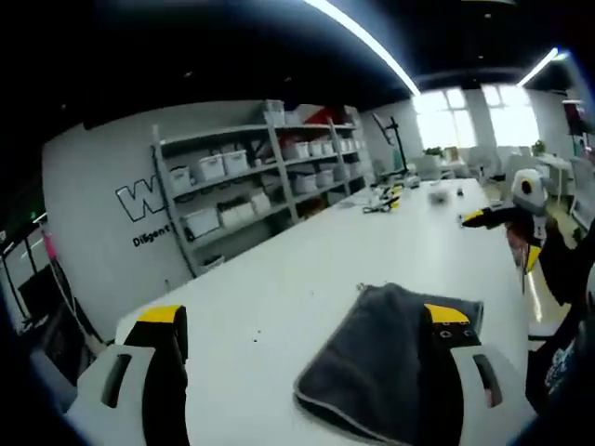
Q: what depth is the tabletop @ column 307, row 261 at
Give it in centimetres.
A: 76.6 centimetres.
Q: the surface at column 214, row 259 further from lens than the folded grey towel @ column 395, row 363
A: Yes.
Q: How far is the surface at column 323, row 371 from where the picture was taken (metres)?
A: 0.278 metres.
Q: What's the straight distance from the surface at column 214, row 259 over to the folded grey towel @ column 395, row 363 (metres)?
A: 2.528 metres.
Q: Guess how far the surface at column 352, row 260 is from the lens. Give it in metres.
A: 0.675 metres.
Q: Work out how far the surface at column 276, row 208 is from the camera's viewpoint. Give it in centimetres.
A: 261.2 centimetres.
